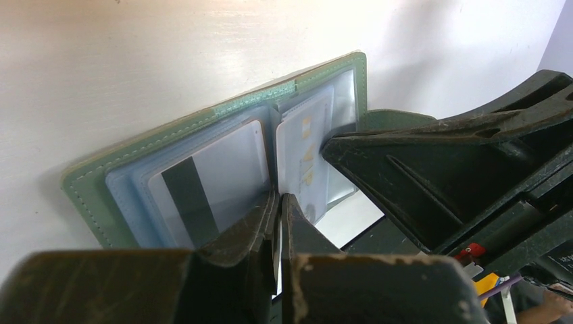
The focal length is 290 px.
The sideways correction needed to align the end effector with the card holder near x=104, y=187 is 6 centimeters left.
